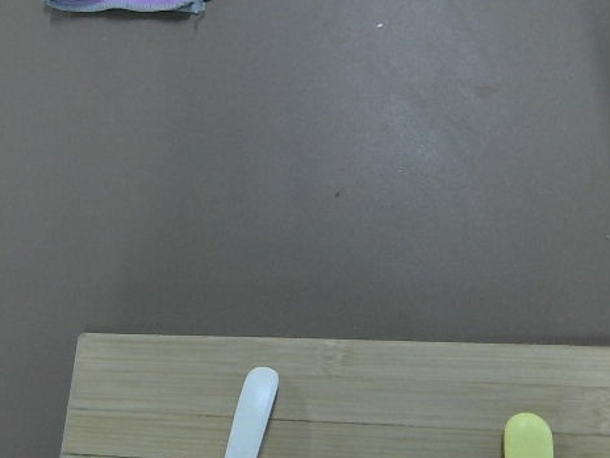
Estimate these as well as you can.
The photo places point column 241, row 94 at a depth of 39 cm.
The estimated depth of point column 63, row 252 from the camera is 37 cm.
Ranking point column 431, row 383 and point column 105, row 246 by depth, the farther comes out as point column 105, row 246.
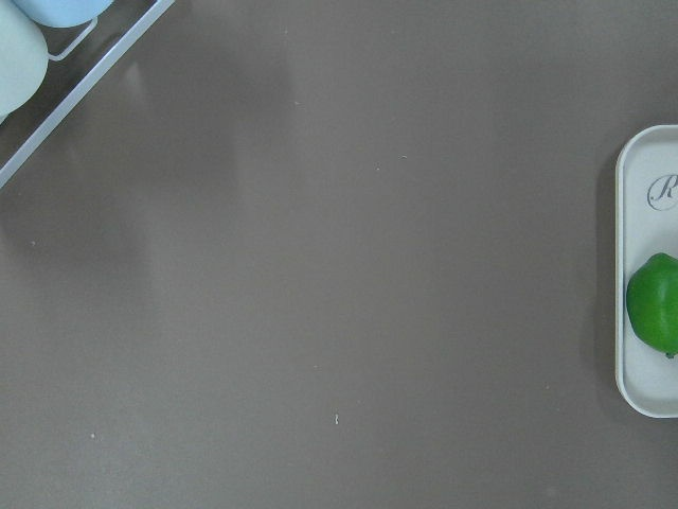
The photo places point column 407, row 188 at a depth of 37 cm.
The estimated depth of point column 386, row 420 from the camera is 38 cm.
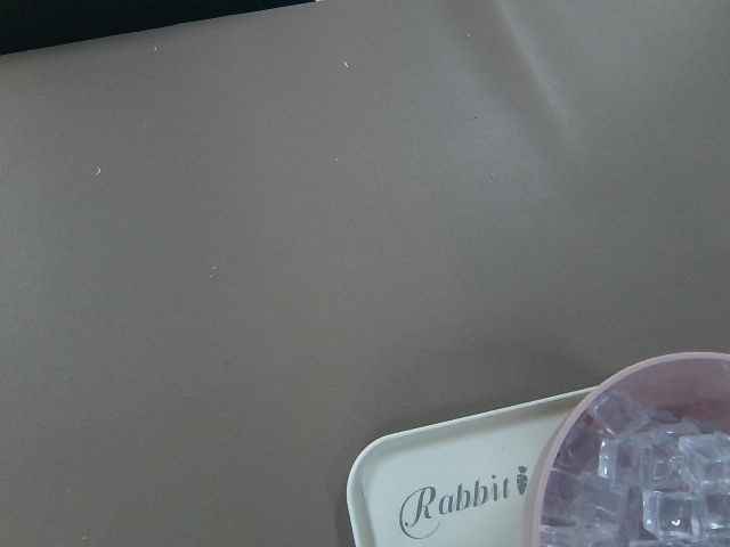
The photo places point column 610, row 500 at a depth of 27 cm.
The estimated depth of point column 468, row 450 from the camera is 34 cm.
